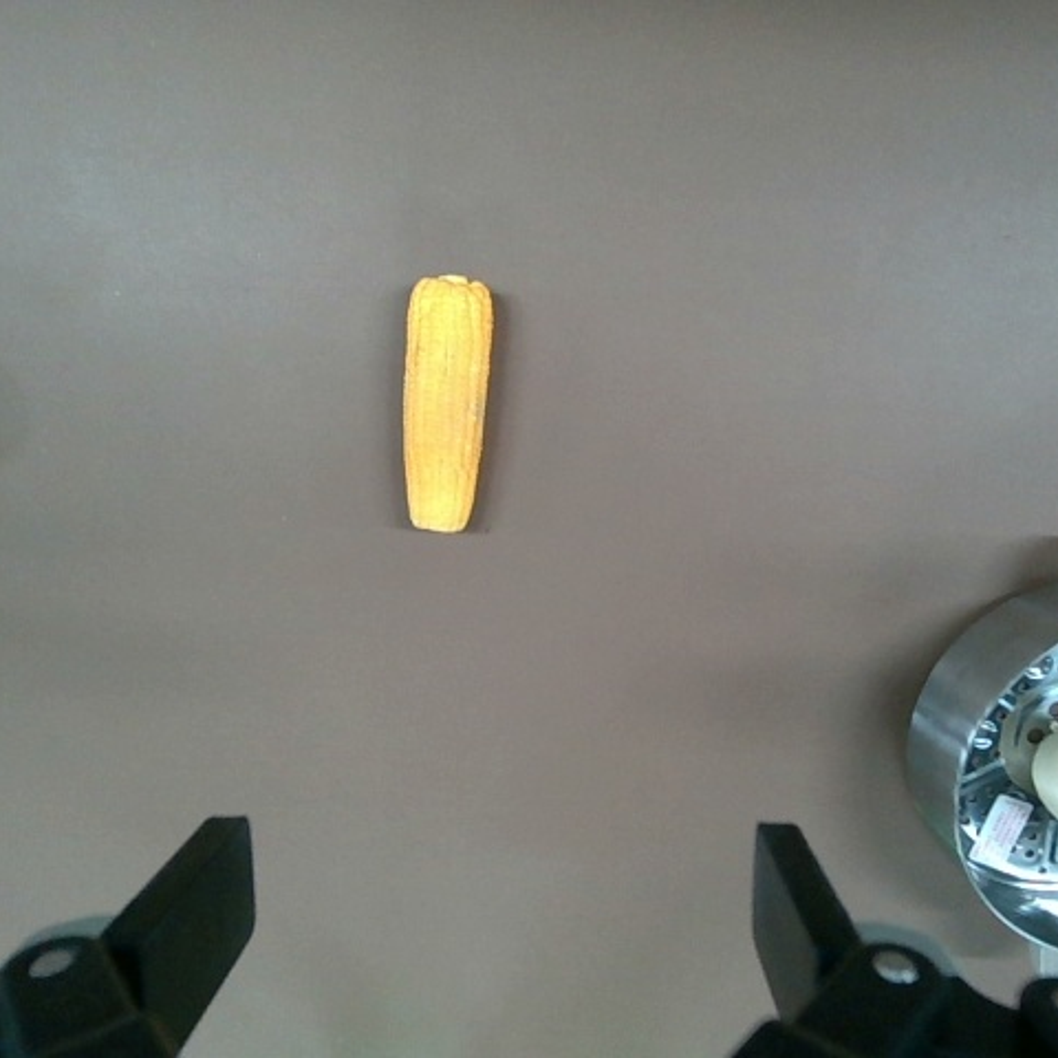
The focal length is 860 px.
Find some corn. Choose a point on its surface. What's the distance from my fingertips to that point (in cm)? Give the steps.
Where the fingertips would meet: pixel (511, 843), depth ≈ 16.4 cm
Corn: pixel (452, 307), depth ≈ 50.0 cm
Ahead = object depth - fingertip depth = 50.0 - 16.4 = 33.6 cm
Right of the fingertips ≈ -5.6 cm
Down from the fingertips ≈ -19.1 cm
Straight-line distance = √(ahead² + right² + down²) = √(33.6² + (-5.6)² + (-19.1)²) = 39.1 cm
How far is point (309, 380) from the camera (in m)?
0.547
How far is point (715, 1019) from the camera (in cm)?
65.0
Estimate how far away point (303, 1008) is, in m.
0.643
